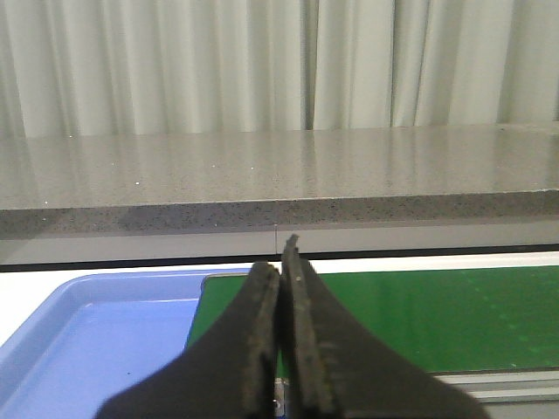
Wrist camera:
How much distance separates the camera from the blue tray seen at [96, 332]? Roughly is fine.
47 cm
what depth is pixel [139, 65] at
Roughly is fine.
116 cm
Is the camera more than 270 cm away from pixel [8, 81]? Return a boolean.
false
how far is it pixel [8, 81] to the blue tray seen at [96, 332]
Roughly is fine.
95 cm
